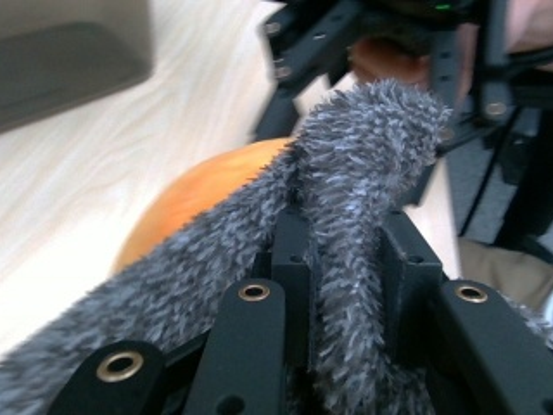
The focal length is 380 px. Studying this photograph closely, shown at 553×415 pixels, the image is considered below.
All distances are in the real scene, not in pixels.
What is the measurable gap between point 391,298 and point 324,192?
29mm

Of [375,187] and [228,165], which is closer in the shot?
[375,187]

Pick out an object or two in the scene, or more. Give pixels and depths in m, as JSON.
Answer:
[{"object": "grey furry cloth", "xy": [346, 172], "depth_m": 0.090}]

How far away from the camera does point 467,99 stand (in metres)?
0.15

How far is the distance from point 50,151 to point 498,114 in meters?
0.28

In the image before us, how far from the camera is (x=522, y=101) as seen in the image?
11.85 inches

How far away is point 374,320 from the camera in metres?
0.08

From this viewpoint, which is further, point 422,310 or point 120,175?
point 120,175

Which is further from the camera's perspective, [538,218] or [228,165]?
[538,218]

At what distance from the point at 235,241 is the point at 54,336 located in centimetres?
4.2

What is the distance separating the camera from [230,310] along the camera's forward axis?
0.215 feet

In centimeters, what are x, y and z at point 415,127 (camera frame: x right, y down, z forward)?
(3.5, -2.0, 9.2)

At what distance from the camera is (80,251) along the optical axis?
0.23 meters

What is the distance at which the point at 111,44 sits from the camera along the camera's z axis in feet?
0.95

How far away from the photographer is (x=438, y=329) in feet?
0.23

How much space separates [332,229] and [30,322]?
190 millimetres

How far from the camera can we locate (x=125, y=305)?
0.09m

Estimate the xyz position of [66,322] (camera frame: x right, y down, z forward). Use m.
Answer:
(-0.045, 0.025, 0.084)
